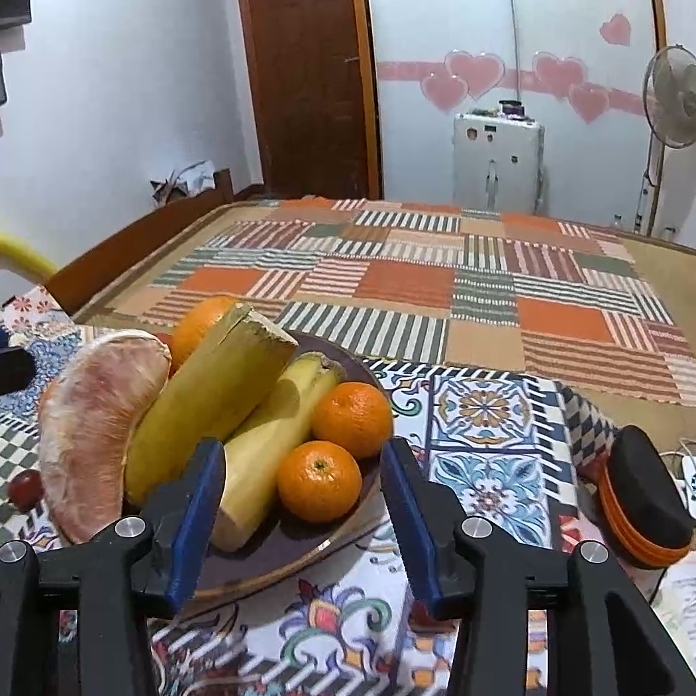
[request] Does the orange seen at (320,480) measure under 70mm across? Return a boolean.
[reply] True
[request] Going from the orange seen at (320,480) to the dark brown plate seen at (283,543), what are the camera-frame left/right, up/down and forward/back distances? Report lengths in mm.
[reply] left by 15 / down by 31 / forward by 5
